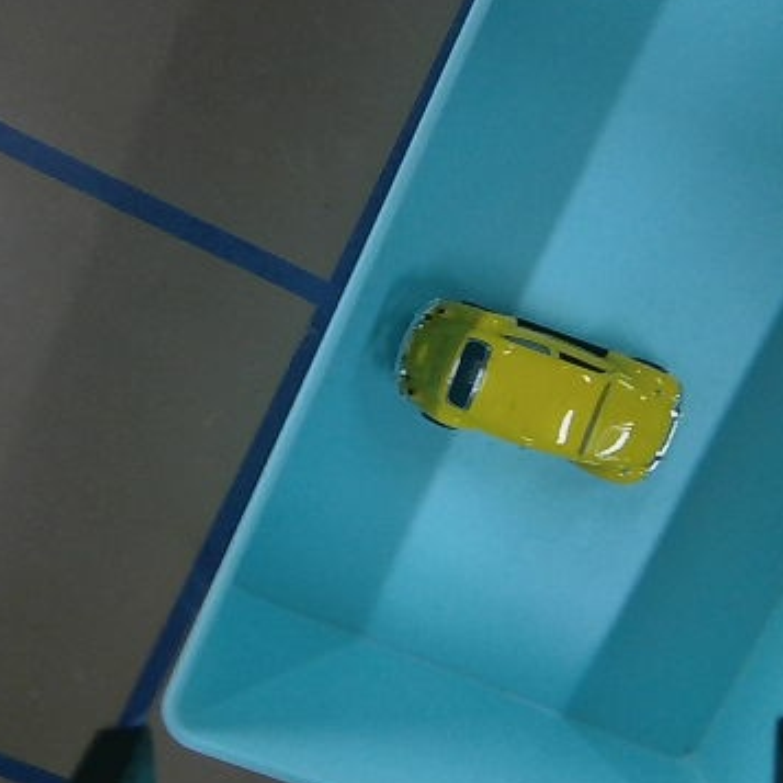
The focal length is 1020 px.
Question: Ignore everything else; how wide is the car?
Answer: My estimate is 45 millimetres.

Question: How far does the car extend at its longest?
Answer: Roughly 107 millimetres at its longest.

